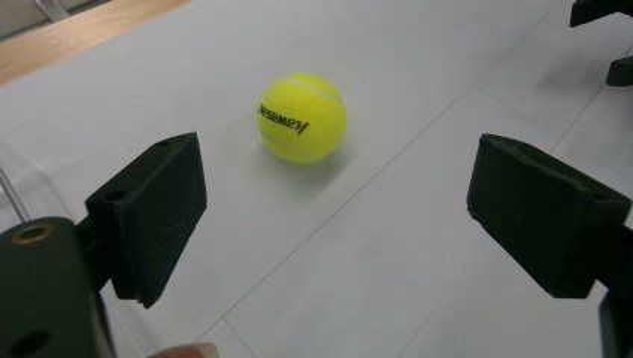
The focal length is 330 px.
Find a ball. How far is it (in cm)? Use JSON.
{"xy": [300, 117], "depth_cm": 21.4}
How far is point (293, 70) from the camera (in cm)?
31.8
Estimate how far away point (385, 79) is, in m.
0.319
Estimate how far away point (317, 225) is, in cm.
23.5
